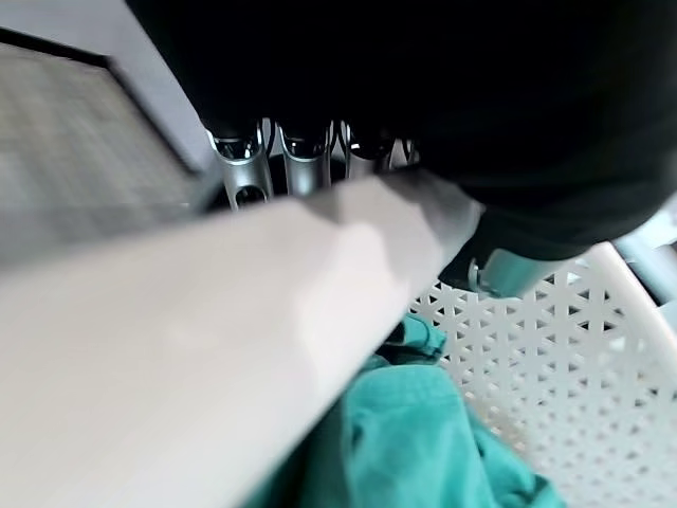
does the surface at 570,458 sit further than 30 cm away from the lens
No.
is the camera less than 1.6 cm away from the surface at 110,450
No.
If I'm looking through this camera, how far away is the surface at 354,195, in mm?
70 mm.
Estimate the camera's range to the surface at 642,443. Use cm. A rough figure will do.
18 cm.
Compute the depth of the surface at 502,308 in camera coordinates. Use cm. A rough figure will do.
19 cm.
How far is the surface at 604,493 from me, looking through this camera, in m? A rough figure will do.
0.20 m.
